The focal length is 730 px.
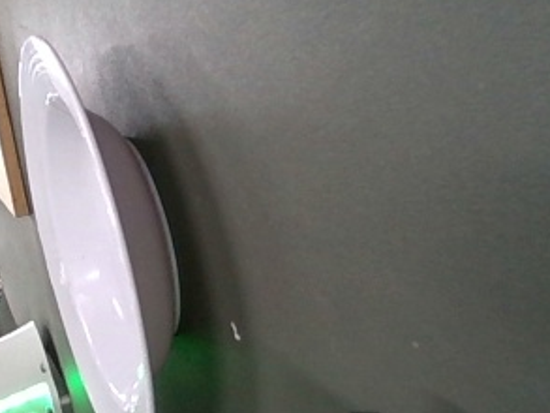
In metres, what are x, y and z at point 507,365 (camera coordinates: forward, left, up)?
(0.147, -0.044, -0.030)

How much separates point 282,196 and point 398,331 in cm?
5.7

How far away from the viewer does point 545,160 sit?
12.7 centimetres

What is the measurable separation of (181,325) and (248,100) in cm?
15.0

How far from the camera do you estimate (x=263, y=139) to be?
0.716 feet

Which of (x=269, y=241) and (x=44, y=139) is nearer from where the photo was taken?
(x=269, y=241)

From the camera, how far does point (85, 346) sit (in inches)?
16.68

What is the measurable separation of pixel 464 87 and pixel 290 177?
0.253 ft

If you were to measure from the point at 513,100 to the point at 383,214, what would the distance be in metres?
0.049

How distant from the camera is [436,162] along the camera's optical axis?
0.152 m

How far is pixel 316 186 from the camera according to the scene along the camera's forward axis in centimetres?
19.7

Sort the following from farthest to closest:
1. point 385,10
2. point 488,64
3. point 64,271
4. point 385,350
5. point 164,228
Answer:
point 64,271 > point 164,228 > point 385,350 > point 385,10 > point 488,64

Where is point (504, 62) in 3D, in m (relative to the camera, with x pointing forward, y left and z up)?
(0.130, -0.039, 0.025)

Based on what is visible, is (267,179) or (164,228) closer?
(267,179)

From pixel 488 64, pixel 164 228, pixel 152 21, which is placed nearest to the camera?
pixel 488 64

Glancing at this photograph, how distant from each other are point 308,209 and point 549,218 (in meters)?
0.083

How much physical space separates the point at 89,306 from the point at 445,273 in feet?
0.988

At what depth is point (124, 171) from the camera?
0.289 meters

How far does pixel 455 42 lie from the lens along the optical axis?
0.139 m

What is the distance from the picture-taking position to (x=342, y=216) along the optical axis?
18.9 cm

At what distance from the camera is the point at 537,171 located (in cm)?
12.9

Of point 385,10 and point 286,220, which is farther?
point 286,220

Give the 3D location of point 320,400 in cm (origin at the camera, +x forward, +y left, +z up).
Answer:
(22.3, -1.3, -5.8)
